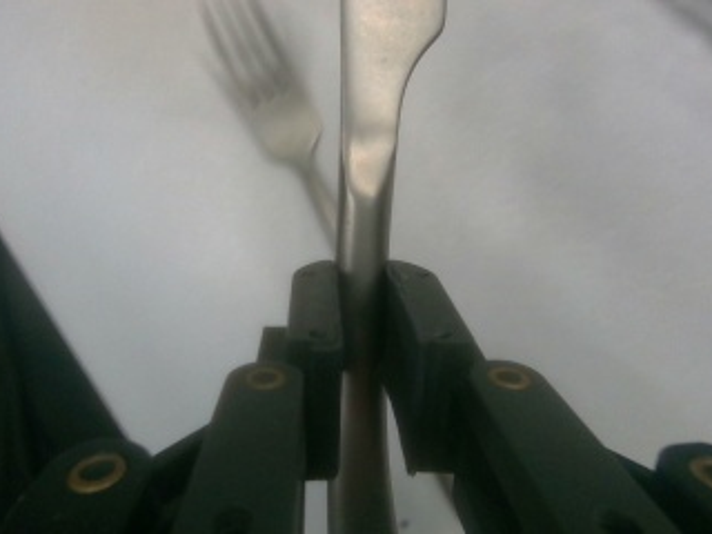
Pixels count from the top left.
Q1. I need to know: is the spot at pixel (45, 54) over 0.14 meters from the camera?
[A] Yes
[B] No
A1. A

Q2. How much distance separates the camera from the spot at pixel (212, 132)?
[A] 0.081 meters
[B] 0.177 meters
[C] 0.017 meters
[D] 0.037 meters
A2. B

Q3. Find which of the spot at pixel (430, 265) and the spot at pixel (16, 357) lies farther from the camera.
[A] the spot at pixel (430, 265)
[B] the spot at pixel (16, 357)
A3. B

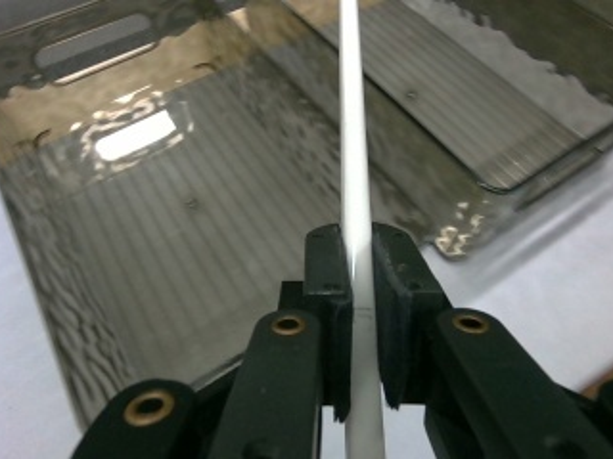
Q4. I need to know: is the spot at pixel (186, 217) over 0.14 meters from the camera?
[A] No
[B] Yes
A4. B

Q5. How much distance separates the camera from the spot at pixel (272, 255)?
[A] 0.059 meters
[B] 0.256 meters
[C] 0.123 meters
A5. B

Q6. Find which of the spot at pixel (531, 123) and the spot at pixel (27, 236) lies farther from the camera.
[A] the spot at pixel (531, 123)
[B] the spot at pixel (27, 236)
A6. A

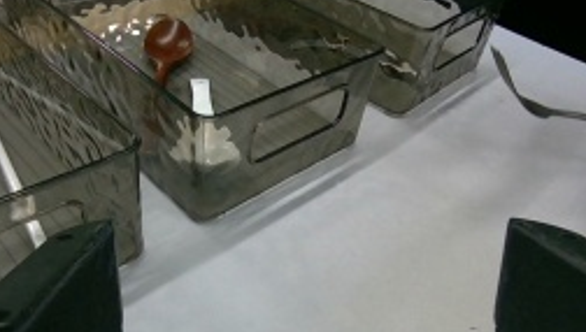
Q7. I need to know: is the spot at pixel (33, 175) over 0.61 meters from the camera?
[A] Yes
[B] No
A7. B

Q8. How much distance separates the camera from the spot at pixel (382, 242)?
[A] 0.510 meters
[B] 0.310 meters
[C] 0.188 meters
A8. B

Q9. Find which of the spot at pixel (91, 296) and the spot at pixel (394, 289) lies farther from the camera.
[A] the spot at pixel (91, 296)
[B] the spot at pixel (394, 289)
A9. B

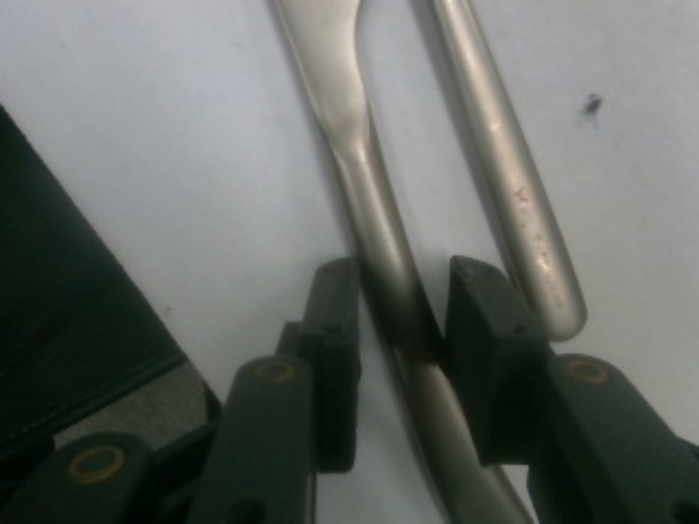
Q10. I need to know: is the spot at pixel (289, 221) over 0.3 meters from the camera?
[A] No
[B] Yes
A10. A

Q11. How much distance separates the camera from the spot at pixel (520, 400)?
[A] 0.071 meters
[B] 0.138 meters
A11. A

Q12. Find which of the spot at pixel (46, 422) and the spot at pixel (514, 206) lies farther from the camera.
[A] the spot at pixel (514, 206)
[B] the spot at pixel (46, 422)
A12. B

